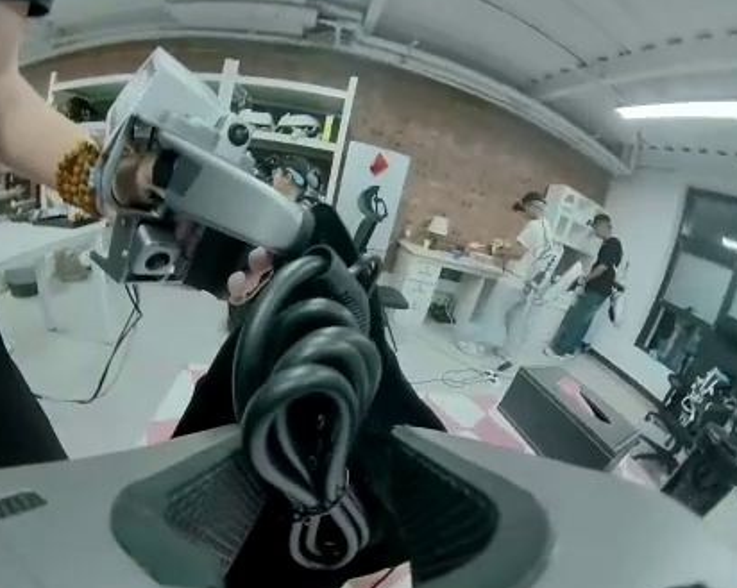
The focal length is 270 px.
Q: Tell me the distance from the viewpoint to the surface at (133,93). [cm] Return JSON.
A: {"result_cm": 10.7}
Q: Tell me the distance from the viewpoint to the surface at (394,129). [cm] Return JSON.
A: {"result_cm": 257.3}
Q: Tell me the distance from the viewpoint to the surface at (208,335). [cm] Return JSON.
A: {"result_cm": 166.7}
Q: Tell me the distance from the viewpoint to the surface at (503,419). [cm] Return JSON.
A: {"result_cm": 44.0}
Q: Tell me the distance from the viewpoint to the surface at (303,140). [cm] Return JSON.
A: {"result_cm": 190.8}
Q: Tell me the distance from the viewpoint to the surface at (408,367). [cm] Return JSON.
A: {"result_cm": 218.4}
